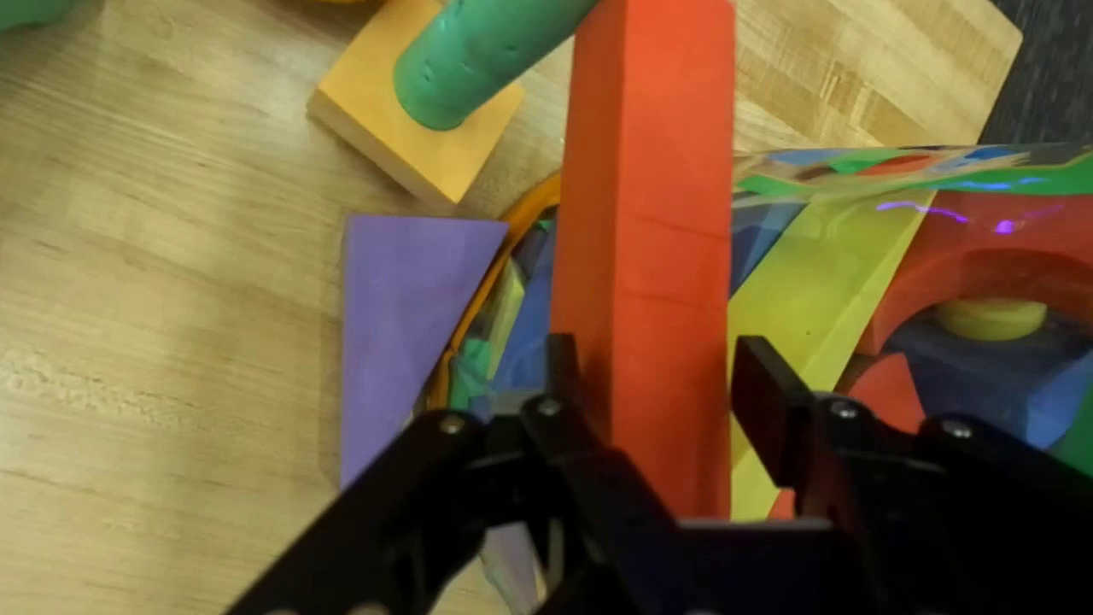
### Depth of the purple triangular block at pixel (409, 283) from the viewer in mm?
Approximately 291 mm.

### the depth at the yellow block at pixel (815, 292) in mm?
Approximately 217 mm.

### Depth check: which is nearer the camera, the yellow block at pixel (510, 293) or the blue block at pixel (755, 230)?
The blue block.

